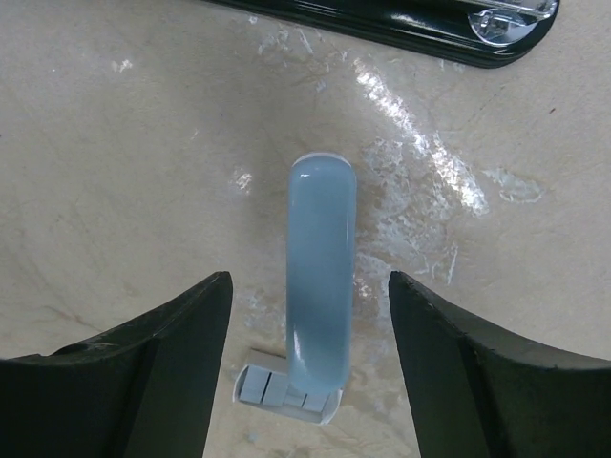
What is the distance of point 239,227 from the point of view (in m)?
0.194

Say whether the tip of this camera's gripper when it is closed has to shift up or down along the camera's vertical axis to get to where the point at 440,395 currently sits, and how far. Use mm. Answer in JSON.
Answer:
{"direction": "down", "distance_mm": 21}

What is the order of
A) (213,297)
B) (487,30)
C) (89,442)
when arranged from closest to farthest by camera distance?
(89,442)
(213,297)
(487,30)

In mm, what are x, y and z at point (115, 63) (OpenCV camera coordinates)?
(-89, -77, 167)

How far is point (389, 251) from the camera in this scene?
19.6 cm

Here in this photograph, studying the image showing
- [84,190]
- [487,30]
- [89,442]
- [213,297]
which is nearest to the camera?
[89,442]

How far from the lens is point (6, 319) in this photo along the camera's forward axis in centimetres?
21.7

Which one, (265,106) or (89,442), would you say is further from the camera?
(265,106)

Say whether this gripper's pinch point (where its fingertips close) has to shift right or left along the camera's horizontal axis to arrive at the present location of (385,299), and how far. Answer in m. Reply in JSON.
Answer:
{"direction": "right", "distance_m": 0.041}

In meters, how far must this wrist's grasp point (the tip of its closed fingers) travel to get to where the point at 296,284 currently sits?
0.012

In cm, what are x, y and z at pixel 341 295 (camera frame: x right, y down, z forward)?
(1.2, 2.6, 16.0)

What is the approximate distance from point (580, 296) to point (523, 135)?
0.098 metres

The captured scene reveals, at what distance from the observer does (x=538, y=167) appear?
17.9 centimetres

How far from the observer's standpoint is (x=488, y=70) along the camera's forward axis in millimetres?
164

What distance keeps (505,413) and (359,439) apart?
21.2 centimetres

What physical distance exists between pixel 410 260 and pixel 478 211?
0.042 m

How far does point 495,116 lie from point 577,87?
0.037m

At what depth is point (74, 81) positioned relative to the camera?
0.170 m

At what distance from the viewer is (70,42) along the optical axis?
164 millimetres

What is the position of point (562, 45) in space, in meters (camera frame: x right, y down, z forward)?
(0.108, -0.082, 0.160)

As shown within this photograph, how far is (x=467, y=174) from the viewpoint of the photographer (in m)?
0.181

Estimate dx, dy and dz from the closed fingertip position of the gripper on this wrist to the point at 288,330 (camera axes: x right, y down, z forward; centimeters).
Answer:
(-0.9, 2.5, 1.7)

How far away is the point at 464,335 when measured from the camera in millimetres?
83

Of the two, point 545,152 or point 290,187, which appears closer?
point 290,187

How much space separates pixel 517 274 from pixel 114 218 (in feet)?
0.705

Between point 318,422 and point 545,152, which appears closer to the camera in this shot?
point 545,152

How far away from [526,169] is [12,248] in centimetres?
26.9
